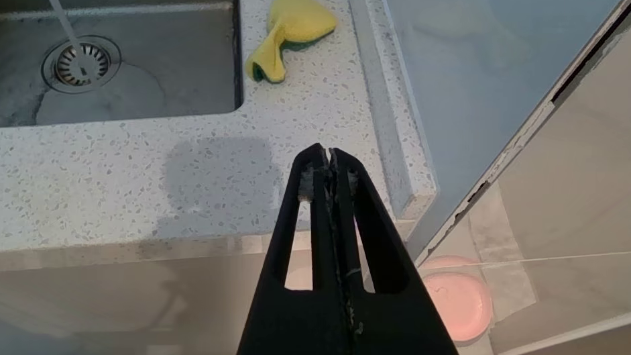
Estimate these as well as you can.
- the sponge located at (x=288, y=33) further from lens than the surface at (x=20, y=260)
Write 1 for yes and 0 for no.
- 1
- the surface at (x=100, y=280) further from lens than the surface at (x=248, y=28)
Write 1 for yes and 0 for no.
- 0
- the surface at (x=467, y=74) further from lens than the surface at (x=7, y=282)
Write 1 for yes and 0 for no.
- 0
